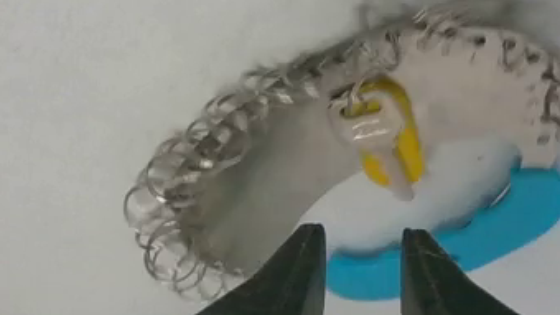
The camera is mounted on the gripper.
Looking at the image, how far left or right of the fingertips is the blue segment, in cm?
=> About 6.6 cm right.
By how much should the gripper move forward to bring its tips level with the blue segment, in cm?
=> Looks like 6.8 cm.
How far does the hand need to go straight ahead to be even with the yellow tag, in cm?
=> 7.1 cm more.
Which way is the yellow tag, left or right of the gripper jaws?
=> Right, judging by the image.
